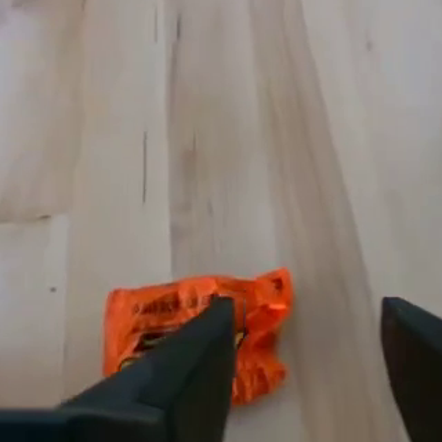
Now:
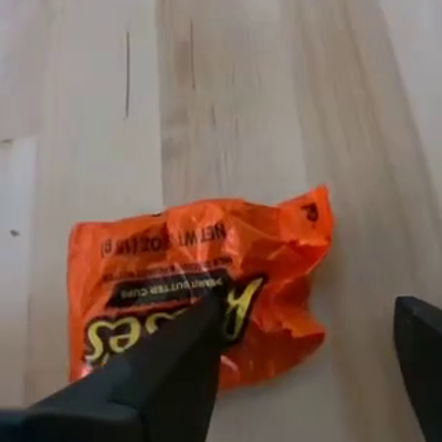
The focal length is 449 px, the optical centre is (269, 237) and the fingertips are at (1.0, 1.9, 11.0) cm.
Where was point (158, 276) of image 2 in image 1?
[171, 330]
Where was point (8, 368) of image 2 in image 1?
[49, 393]
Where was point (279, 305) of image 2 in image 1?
[255, 351]
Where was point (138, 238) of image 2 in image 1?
[158, 302]
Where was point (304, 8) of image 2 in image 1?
[278, 130]
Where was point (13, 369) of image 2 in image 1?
[52, 394]
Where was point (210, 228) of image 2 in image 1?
[208, 296]
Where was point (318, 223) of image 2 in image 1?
[282, 292]
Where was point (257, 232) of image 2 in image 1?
[241, 300]
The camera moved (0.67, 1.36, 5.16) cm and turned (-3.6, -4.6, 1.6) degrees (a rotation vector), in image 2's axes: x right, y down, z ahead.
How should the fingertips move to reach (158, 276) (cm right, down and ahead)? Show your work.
Same point in image 1: (171, 330)
Lens distortion: small
Corrected for the turn = (171, 330) rotated by (3.6, 4.6, -1.6) degrees = (211, 302)
Disparity in x = 211 - 158 = 53 px
Pixels from centre = 211 - 269 = -58 px
Depth = (focal length * move right - pixels from centre * move ahead) / disparity = (449 * 0.67 - (-58) * 5.16) / 53 = (300.83 - (-299.28)) / 53 = 600.11 / 53 = 11.3 cm
Right of the camera = (x - centre x) * depth / focal length = (158 - 269) * 11.3 / 449 = -2.8 cm
Down from the camera = (y - centre y) * depth / focal length = (276 - 237) * 11.3 / 449 = 1.0 cm
Offset = (right, down, depth) - fingertips = (-2.8, 1.0, 11.3) - (1.0, 1.9, 11.0) = (-3.8, -0.9, 0.3) cm
Is that point where the fingertips would close? maybe
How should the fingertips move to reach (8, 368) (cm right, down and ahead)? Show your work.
Same point in image 1: (49, 393)
Lens distortion: small
Corrected for the turn = (49, 393) rotated by (3.6, 4.6, -1.6) degrees = (100, 363)
Disparity in x = 100 - 8 = 92 px
Pixels from centre = 100 - 269 = -169 px
Depth = (focal length * move right - pixels from centre * move ahead) / disparity = (449 * 0.67 - (-169) * 5.16) / 92 = (300.83 - (-872.04)) / 92 = 1172.87 / 92 = 12.7 cm
Right of the camera = (x - centre x) * depth / focal length = (8 - 269) * 12.7 / 449 = -7.4 cm
Down from the camera = (y - centre y) * depth / focal length = (368 - 237) * 12.7 / 449 = 3.7 cm
Offset = (right, down, depth) - fingertips = (-7.4, 3.7, 12.7) - (1.0, 1.9, 11.0) = (-8.4, 1.8, 1.7) cm
Is that point where the fingertips would close? no
